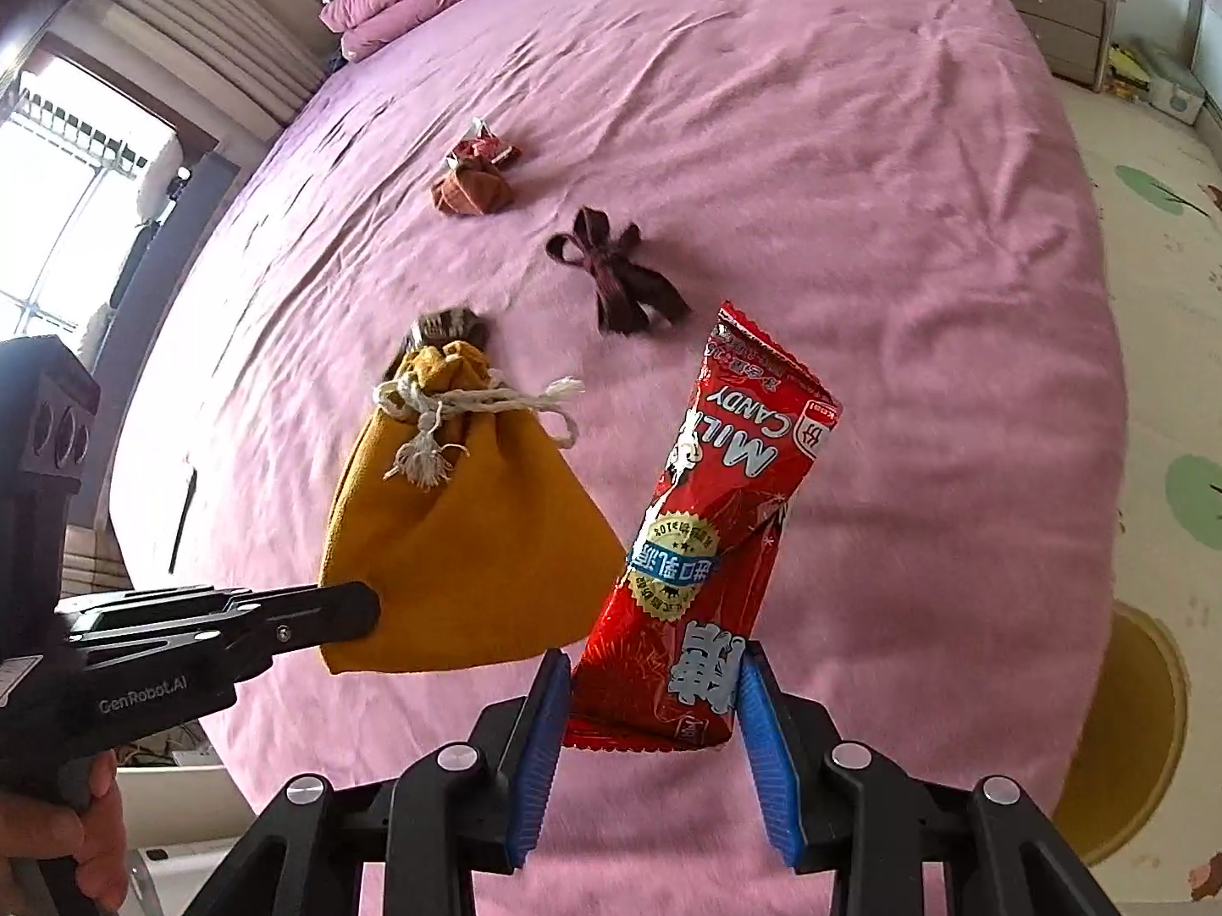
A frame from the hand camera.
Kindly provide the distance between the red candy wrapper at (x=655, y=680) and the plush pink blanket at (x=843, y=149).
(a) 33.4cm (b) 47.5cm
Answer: a
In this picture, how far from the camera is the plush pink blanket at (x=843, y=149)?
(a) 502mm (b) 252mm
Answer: b
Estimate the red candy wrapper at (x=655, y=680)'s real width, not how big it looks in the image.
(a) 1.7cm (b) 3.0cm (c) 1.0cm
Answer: b
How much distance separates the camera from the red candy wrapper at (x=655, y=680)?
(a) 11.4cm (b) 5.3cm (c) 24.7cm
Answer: a
